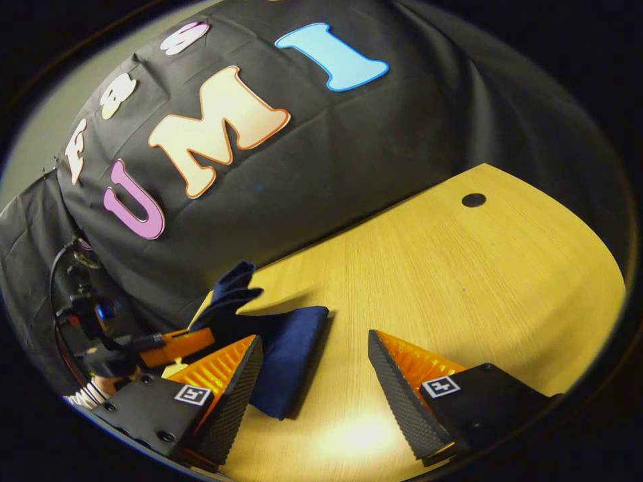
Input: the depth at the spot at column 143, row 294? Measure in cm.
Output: 75.7 centimeters, roughly.
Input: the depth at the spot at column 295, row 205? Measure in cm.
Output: 51.0 centimeters, roughly.
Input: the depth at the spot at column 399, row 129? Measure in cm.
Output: 39.1 centimeters, roughly.
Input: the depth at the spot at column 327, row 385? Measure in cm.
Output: 22.9 centimeters, roughly.
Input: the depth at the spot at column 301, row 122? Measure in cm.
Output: 39.4 centimeters, roughly.
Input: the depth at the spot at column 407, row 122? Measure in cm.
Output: 38.0 centimeters, roughly.
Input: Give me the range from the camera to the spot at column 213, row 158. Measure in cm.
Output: The camera is 44.2 centimeters from the spot at column 213, row 158.
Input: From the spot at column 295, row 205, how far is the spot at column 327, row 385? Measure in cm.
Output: It's about 43.3 centimeters.
